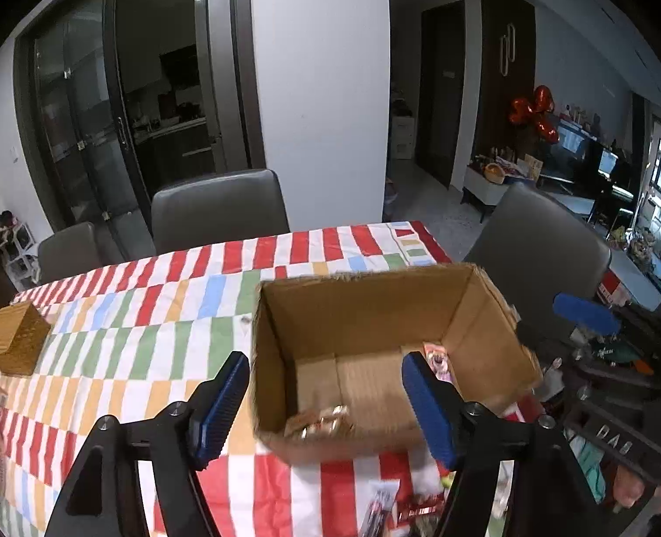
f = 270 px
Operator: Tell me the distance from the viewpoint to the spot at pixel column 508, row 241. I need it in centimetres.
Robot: Depth: 63.5 cm.
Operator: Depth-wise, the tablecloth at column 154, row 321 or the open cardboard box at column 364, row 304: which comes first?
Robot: The open cardboard box is closer.
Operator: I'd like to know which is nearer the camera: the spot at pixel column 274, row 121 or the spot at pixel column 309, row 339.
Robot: The spot at pixel column 309, row 339 is closer.
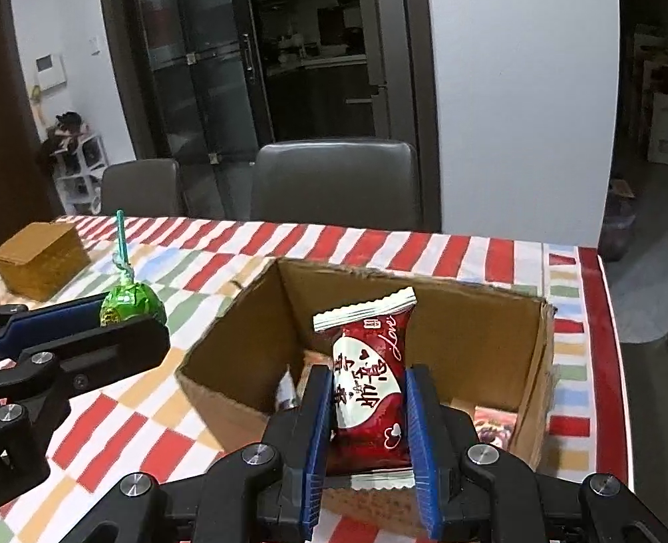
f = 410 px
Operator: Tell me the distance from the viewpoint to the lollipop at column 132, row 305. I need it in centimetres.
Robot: Depth: 13.5 cm.
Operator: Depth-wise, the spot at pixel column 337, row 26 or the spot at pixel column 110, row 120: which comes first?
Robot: The spot at pixel column 110, row 120 is closer.
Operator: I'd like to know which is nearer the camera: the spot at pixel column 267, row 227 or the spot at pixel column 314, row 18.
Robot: The spot at pixel column 267, row 227 is closer.
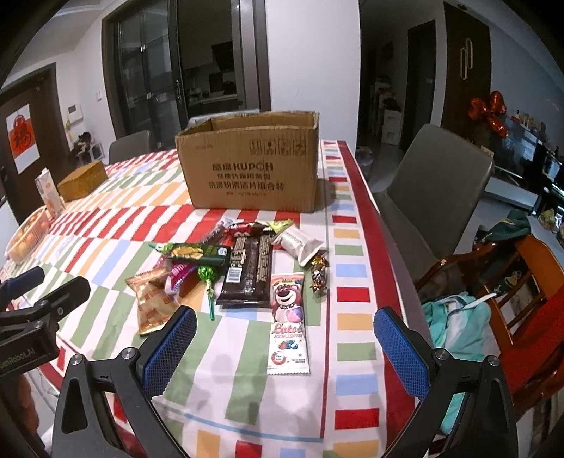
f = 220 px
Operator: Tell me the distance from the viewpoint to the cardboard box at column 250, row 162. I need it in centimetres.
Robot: Depth: 31.4 cm.
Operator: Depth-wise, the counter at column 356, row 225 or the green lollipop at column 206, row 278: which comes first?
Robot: The green lollipop is closer.
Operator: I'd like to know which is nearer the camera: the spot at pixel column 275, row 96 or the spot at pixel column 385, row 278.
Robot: The spot at pixel column 385, row 278 is closer.
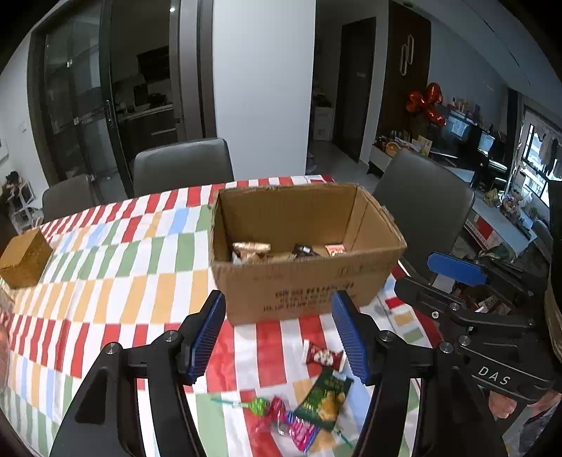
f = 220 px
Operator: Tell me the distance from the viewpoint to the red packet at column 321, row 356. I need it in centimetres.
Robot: Depth: 25.9 cm.
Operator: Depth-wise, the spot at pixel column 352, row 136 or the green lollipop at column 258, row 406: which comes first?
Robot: The green lollipop at column 258, row 406 is closer.
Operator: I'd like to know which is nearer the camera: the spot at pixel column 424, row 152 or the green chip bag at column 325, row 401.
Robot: The green chip bag at column 325, row 401 is closer.
